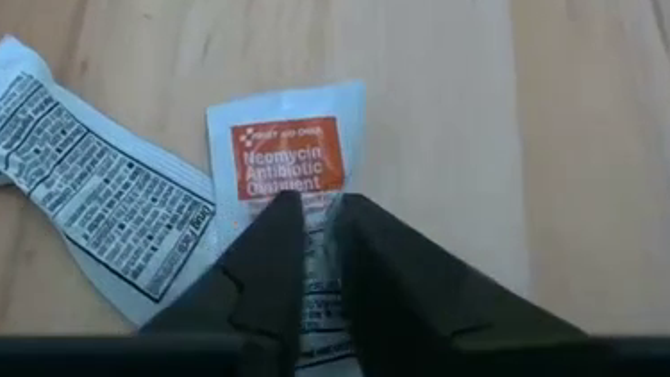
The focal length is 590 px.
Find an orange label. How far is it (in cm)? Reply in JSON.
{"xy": [288, 150], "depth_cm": 11.2}
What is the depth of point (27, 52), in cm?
11.6
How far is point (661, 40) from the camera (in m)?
0.136
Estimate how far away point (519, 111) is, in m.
0.124
